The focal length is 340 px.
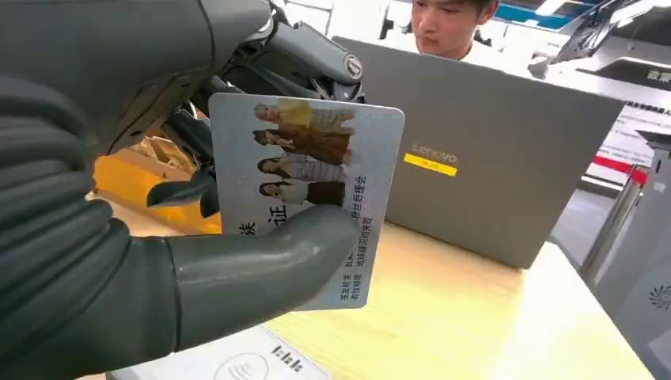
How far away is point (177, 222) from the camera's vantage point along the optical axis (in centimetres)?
41.5

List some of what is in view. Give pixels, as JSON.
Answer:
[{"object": "card", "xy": [305, 190]}]

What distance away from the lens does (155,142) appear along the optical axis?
0.456 metres

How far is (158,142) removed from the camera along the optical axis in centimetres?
46.1

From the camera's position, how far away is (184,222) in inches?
16.26

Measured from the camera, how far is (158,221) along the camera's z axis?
0.424 meters
